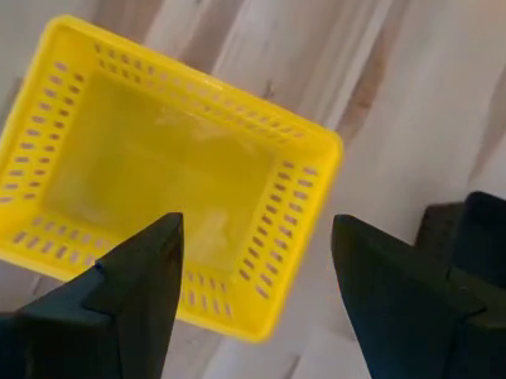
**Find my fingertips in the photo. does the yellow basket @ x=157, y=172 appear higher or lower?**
higher

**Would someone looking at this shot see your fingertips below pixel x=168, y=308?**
no

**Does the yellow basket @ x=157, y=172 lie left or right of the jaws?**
left

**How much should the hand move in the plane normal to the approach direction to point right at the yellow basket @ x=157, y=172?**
54 millimeters left, 35 millimeters down

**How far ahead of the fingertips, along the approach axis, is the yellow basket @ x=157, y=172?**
134 millimeters

